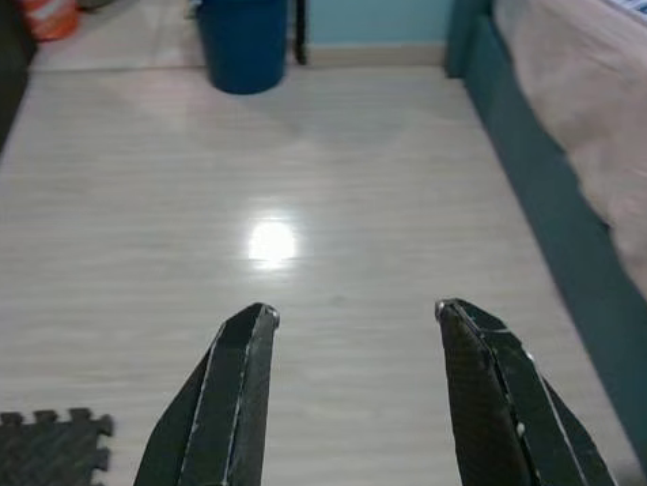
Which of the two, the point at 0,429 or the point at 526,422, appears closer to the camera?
the point at 526,422

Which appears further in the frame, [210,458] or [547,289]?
[547,289]

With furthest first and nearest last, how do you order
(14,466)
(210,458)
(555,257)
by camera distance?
(555,257), (14,466), (210,458)

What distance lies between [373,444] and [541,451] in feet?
2.739

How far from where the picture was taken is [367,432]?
86.5cm

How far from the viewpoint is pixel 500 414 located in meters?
0.077

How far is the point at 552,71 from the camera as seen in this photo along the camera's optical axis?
1056 mm

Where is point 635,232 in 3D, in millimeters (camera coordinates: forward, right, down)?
(827, 455, -15)

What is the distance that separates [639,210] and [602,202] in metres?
0.085

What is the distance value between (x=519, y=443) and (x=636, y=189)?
0.879m

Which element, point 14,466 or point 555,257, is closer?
point 14,466

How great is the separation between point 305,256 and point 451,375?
101.1cm

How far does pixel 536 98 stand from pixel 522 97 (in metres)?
0.091

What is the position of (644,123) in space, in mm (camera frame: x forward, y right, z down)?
(828, 466, -173)

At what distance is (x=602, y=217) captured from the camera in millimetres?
912

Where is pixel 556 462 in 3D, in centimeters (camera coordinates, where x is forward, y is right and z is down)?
(6.8, 2.9, 2.7)

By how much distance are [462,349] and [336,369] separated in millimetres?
863

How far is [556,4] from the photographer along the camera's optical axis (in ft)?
3.466

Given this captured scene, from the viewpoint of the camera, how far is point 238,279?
1.066 metres

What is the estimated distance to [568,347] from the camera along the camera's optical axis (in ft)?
3.224

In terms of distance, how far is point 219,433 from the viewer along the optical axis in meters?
0.072

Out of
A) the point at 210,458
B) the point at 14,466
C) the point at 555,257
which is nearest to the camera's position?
the point at 210,458

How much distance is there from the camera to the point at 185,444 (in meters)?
0.072
